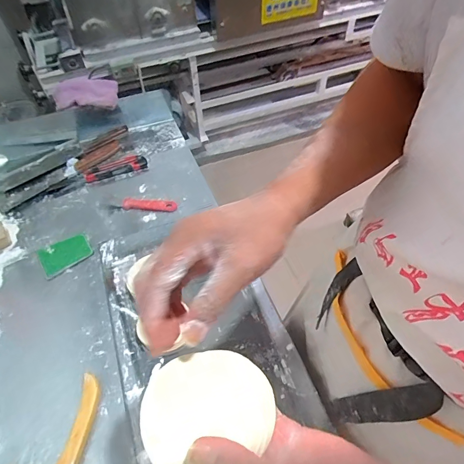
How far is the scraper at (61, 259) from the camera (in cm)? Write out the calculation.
Edges: (41, 266), (90, 244)
Physical size ≈ 10.6 cm
Size in pixels = √((90 - 41)² + (266 - 244)²) = 54 px
Focal length ≈ 360 px
Depth = focal length · physical size / size in pixels = 360 · 10.6 / 54 = 70.7 cm
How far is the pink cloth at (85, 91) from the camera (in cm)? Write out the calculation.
Edges: (52, 93), (118, 91)
Physical size ≈ 16.0 cm
Size in pixels = √((118 - 52)² + (93 - 91)²) = 66 px
Depth = focal length · physical size / size in pixels = 360 · 16.0 / 66 = 87.3 cm
